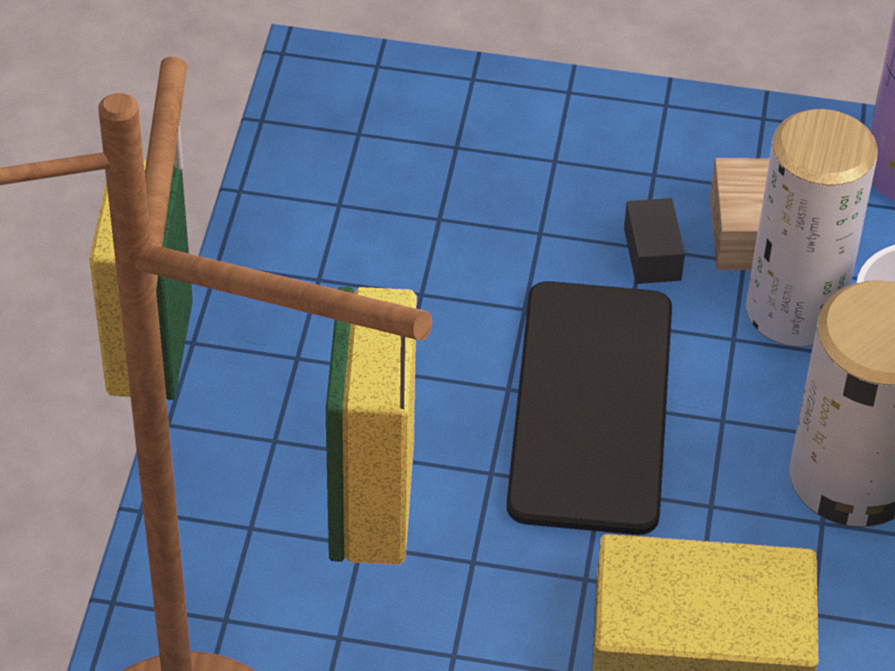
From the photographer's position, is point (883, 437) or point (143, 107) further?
point (143, 107)

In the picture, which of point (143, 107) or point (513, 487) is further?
point (143, 107)

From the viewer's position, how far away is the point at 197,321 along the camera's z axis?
4.676ft

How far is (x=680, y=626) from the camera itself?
1260mm

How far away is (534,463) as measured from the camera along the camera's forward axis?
53.43 inches

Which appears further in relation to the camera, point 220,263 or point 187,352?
point 187,352

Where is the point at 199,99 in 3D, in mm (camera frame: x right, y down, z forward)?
(-263, -251, 2808)

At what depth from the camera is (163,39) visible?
2.866 meters

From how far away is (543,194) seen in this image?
1.492m

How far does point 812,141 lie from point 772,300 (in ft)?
0.337

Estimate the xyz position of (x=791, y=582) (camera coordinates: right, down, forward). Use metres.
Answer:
(0.166, 0.119, 1.278)

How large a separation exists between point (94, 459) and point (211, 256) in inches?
42.10

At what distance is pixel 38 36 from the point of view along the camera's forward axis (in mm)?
2865

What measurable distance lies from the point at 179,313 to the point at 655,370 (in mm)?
352

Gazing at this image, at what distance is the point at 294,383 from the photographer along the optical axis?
1399 mm

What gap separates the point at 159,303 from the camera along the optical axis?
108.5 cm

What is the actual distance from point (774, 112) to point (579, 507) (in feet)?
1.045
